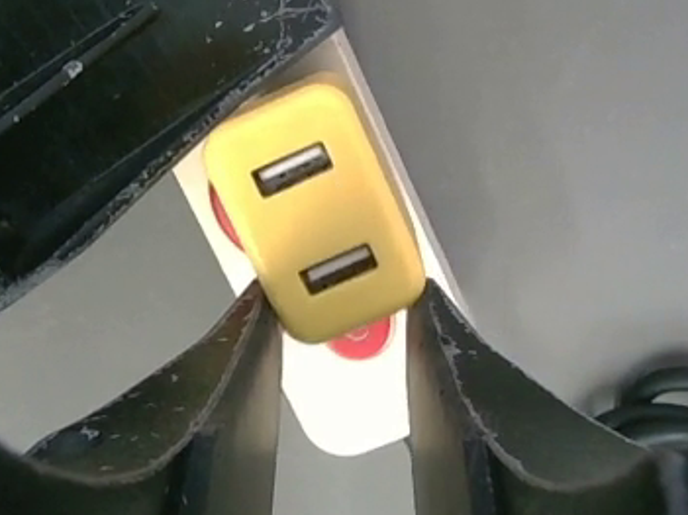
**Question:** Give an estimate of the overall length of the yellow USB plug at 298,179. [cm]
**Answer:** Somewhere around 4.1 cm.

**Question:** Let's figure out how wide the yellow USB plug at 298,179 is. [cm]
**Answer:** I'd estimate 2.7 cm.

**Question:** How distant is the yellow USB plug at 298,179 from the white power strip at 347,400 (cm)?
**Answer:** Looks like 9.3 cm.

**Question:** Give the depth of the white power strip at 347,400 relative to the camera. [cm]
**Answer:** The white power strip at 347,400 sits about 20.0 cm away.

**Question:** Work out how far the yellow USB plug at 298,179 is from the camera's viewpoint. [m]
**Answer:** I'd estimate 0.126 m.

